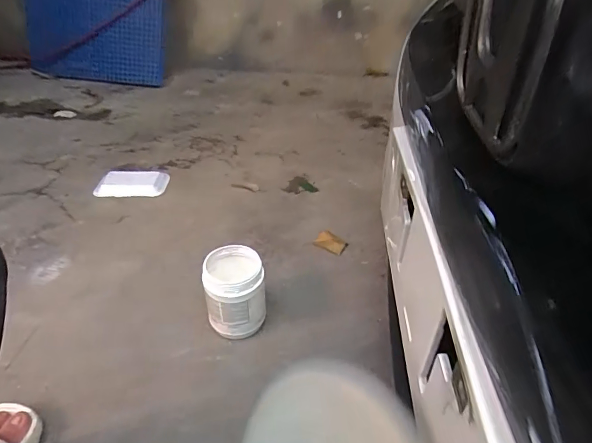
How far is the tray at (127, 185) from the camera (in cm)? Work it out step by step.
Opposite edges: (97, 184), (168, 183)
True size ≈ 17.9 cm
Size in the image = sqrt((168 - 97)^2 + (184 - 183)^2) = 71 px
Focal length ≈ 420 px
Distance from the camera = focal length * true size / size in the image = 420 * 17.9 / 71 = 105.9 cm
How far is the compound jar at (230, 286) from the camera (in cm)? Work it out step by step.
Opposite edges: (232, 244), (235, 339)
True size ≈ 16.3 cm
Size in the image = sqrt((235 - 232)^2 + (339 - 244)^2) = 95 px
Distance from the camera = focal length * true size / size in the image = 420 * 16.3 / 95 = 72.1 cm
